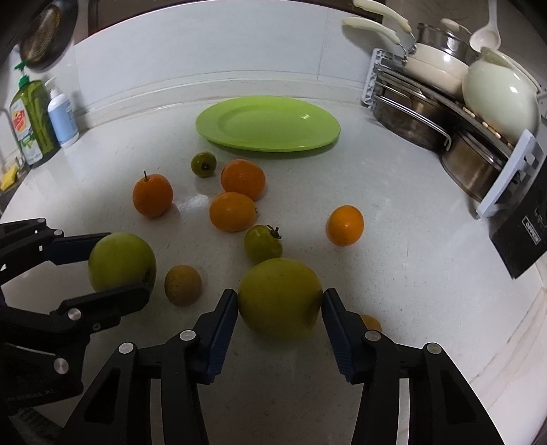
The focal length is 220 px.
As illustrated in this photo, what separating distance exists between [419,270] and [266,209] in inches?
6.27

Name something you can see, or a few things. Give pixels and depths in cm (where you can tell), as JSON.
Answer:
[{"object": "green bottle", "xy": [31, 122]}, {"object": "white countertop", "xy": [418, 239], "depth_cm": 19.4}, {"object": "pot rack", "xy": [454, 108]}, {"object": "stemmed orange", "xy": [152, 195], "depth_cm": 17.1}, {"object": "white pump bottle", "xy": [63, 117]}, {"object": "lone orange", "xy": [345, 225], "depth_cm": 16.6}]

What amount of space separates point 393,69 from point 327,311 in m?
0.500

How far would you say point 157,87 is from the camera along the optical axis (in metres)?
0.377

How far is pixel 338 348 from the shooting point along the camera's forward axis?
76 millimetres

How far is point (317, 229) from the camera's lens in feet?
0.634

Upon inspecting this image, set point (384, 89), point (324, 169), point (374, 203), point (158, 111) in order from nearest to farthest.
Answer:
point (374, 203)
point (324, 169)
point (384, 89)
point (158, 111)

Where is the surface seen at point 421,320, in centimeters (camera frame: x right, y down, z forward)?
(12.2, 8.0, 13.7)

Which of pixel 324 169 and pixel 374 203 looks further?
pixel 324 169

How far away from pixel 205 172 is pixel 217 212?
7.4 cm

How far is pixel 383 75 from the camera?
34.1 centimetres

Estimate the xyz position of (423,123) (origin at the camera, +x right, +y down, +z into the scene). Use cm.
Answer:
(28.8, -19.7, 31.9)

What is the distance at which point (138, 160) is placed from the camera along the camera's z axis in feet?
0.843

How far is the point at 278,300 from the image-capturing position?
0.099m

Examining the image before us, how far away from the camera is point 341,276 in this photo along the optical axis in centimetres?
16.3

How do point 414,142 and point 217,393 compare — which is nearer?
point 217,393

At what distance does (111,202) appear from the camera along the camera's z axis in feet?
0.660

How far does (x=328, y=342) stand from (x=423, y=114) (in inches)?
16.73
